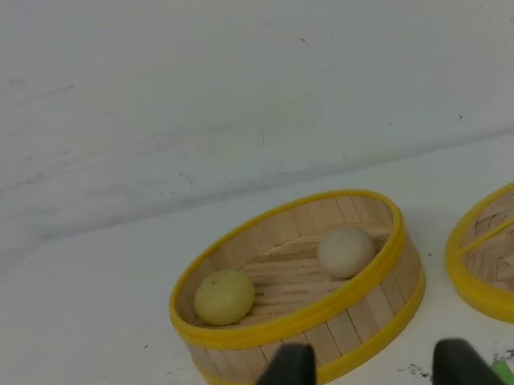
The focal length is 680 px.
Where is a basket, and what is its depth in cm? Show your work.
Position in the image: (324, 311)
Edge pixels: (189, 350), (410, 240)
Span in pixels = √((410 - 189)² + (350 - 240)²) = 247 px
Real span ≈ 20.2 cm
Depth = focal length · real span / span in pixels = 680 · 20.2 / 247 = 55.6 cm
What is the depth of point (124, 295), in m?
0.823
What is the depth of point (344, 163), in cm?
90.1
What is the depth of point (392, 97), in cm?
83.2
